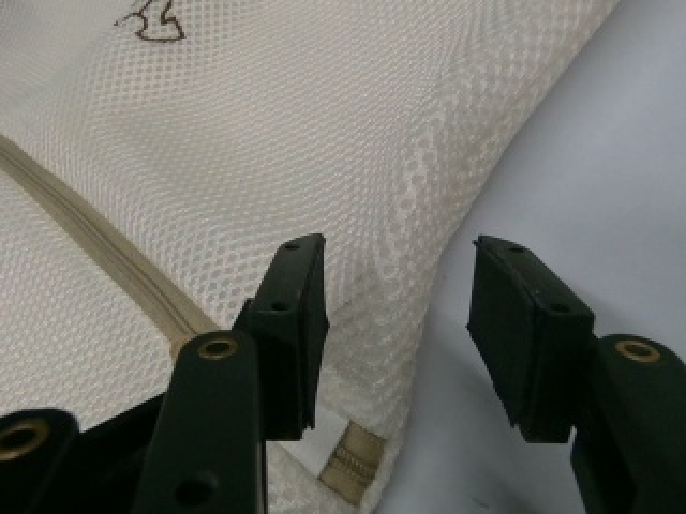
Operator: Assess if the surface at [599, 153] is at a larger distance from the camera than the surface at [374, 363]. True or false?
Robot: true
Operator: Compare the surface at [1, 140] with the surface at [209, 305]: which one is closer to the camera? Reply in plain English.
Robot: The surface at [209, 305] is closer to the camera.
Operator: Measure the straight-line distance from the surface at [371, 178] to the surface at [669, 320]. A rough figure will do. Reply in plain English.
Robot: Around 100 millimetres, point to point.
Operator: What is the Euclidean distance between the surface at [599, 153] and the surface at [1, 140]? A rough figure will do. Reply in plain English.
Robot: approx 272 millimetres
Operator: Estimate how far from the lens the surface at [371, 178] is. A rough figure will do. Reply in plain English.
Robot: It's 167 millimetres away.
Operator: I'm wondering how far the surface at [374, 363] is from the surface at [209, 305]. A rough figure will do. Reply in plain English.
Robot: About 72 millimetres, straight-line.
Operator: At what distance from the camera does the surface at [669, 320] appear? A rough figure will do. Reply in plain English.
Robot: Approximately 112 millimetres.
